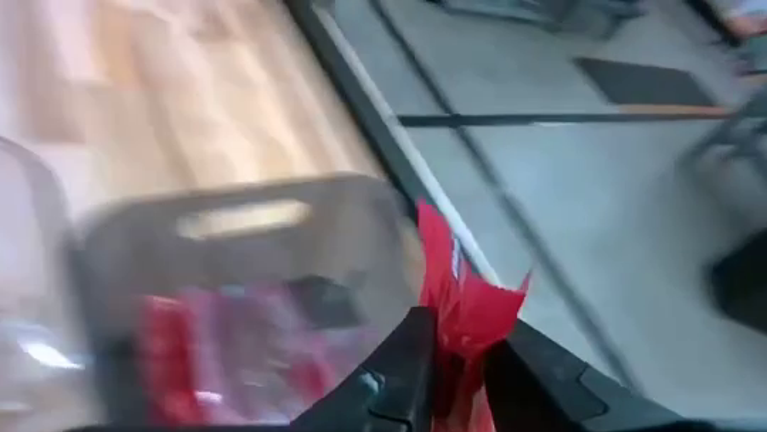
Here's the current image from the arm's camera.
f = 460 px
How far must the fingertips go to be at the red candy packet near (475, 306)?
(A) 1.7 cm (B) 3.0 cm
A
